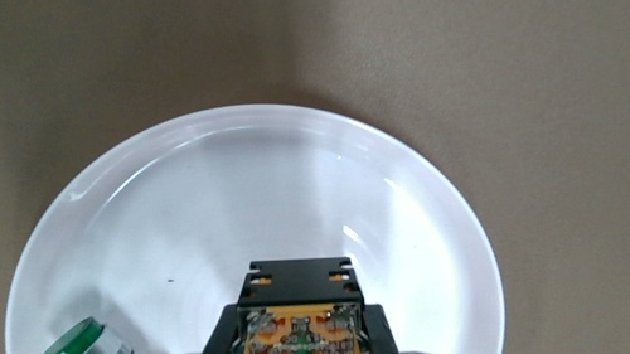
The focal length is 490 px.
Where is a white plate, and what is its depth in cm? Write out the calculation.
Location: (148, 243)
Edge pixels: (18, 266), (485, 235)
Span in pixels = √((485 - 18)² + (266 - 235)²) = 468 px
Actual span ≈ 16.6 cm
Distance = focal length × actual span / span in pixels = 490 × 16.6 / 468 = 17.4 cm
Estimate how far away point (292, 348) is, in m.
0.128
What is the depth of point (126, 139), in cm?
17.8
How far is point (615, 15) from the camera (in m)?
0.188
